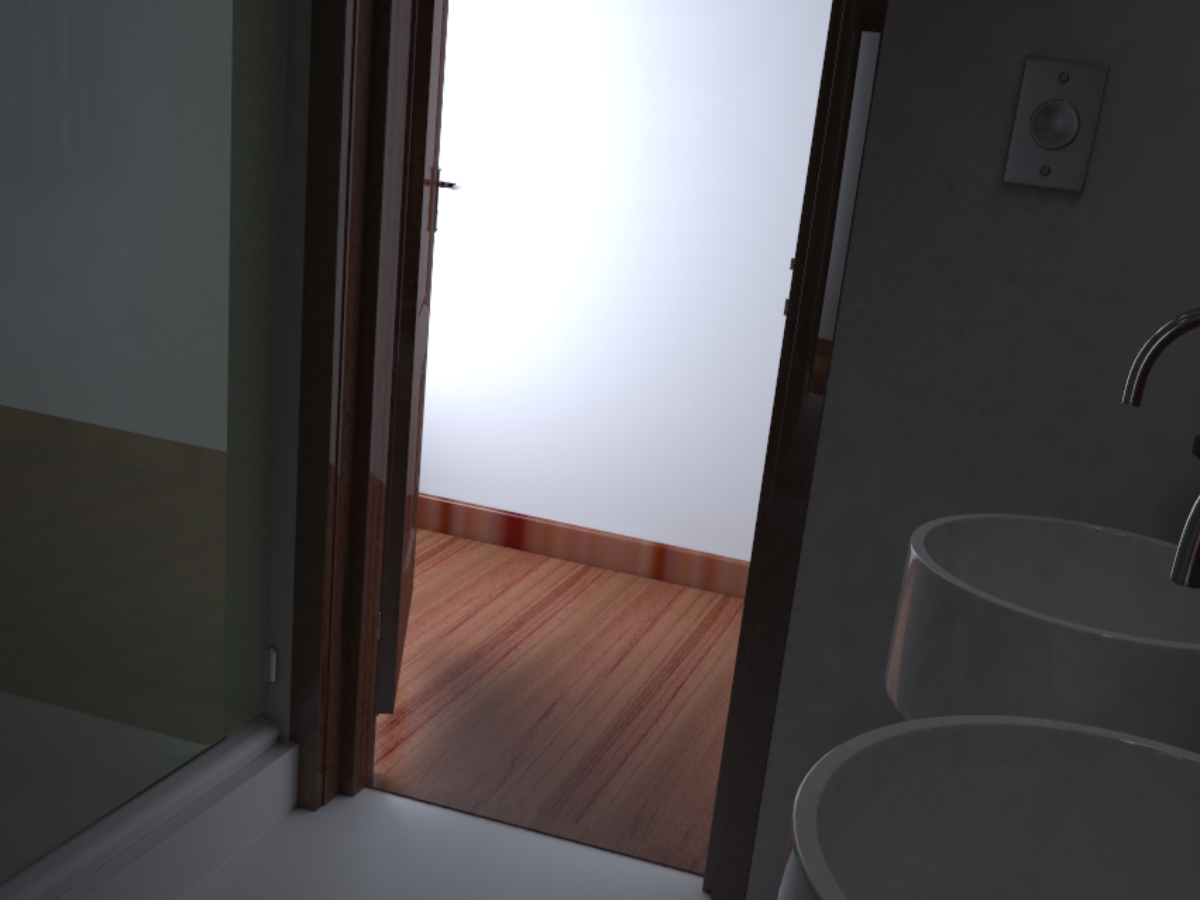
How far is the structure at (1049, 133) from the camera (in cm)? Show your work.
Endpoints: (1069, 60), (1045, 187)
Real size ≈ 17.2 cm
Apparent size = √((1069 − 1045)² + (187 − 60)²) = 129 px
Focal length ≈ 1250 px
Distance from the camera = focal length × real size ÷ apparent size = 1250 × 17.2 ÷ 129 = 166.7 cm
